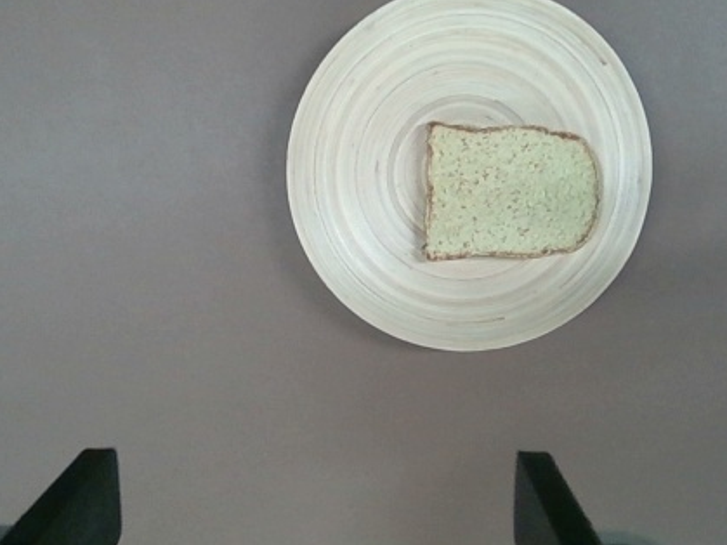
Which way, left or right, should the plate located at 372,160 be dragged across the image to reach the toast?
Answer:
right
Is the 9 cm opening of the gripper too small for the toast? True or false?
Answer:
True.
